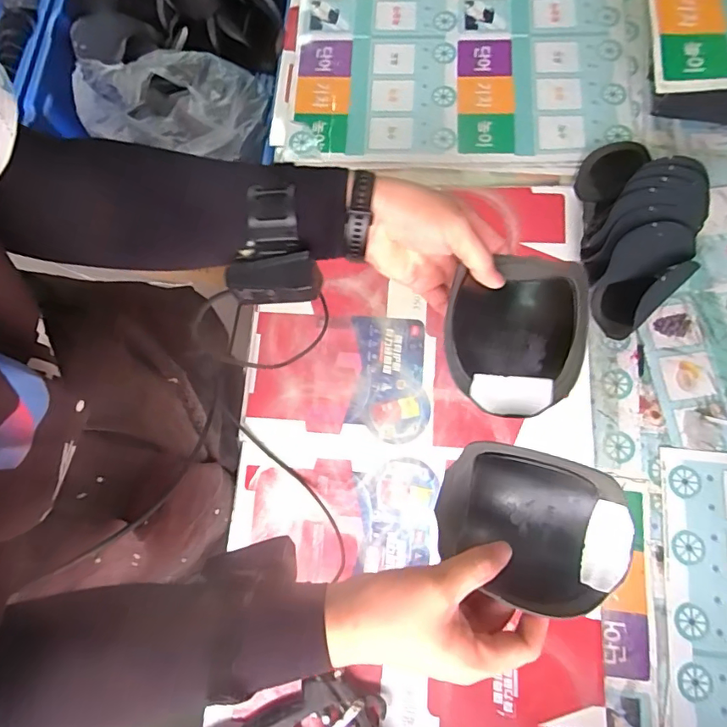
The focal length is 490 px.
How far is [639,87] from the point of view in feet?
2.533

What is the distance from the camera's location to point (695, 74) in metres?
0.658

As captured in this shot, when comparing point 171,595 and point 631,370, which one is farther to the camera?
point 631,370

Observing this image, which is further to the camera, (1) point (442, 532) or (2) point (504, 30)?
(2) point (504, 30)

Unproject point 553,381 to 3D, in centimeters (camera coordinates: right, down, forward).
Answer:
(14.7, 1.4, 37.6)

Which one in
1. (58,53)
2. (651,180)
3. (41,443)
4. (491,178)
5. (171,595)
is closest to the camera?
(41,443)

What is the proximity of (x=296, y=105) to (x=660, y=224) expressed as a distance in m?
0.577

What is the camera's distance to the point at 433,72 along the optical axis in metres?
0.807

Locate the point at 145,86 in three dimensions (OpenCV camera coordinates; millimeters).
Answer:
(-421, -535, 936)

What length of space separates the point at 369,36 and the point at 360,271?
0.443 m

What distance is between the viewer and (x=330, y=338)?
2.283 ft

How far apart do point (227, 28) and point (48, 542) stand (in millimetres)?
1008

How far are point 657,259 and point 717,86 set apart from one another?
25.9 centimetres

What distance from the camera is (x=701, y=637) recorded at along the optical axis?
1.950 ft

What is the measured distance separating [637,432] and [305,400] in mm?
453

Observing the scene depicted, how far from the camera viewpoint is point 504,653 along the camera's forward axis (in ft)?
1.023

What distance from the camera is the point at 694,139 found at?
76.3 centimetres

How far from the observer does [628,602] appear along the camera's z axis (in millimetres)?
604

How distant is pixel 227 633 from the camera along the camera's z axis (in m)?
0.320

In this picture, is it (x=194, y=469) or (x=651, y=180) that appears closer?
(x=194, y=469)

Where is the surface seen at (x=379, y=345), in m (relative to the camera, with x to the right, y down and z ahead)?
(0.022, -0.026, 0.689)

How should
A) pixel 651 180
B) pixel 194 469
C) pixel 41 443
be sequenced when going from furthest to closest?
pixel 651 180 > pixel 194 469 > pixel 41 443

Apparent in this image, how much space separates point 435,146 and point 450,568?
0.668 metres
